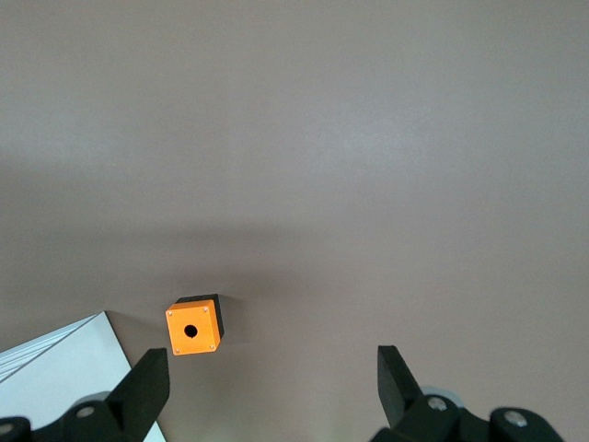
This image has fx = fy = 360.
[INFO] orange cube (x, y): (194, 326)
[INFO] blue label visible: No
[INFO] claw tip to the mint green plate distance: Not in frame
